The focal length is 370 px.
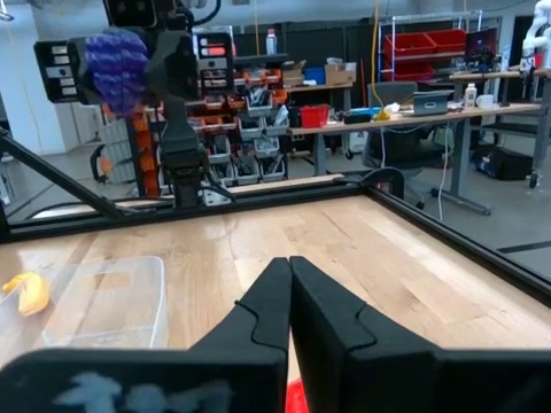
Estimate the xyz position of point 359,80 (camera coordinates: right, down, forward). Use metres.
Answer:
(0.877, -1.316, 3.972)

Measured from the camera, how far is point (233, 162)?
2376 mm

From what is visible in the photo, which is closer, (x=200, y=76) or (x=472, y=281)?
(x=200, y=76)

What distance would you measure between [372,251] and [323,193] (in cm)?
25.3

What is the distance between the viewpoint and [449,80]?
12.063 ft

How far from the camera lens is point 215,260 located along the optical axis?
538 millimetres

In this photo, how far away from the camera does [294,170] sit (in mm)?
3597

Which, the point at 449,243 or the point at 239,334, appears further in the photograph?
the point at 449,243

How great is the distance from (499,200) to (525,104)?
742mm

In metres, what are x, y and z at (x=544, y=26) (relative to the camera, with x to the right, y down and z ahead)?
(2.091, -1.401, 3.039)

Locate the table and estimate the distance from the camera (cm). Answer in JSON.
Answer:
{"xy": [261, 238], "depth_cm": 60.5}

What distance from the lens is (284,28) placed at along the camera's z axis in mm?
3769

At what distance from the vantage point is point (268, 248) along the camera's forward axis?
0.570 metres

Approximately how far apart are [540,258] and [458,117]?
0.976 metres

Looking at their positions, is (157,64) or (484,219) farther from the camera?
(484,219)

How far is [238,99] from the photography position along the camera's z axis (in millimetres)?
2238

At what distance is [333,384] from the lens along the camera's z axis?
6.6 cm

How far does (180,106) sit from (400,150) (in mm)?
2506
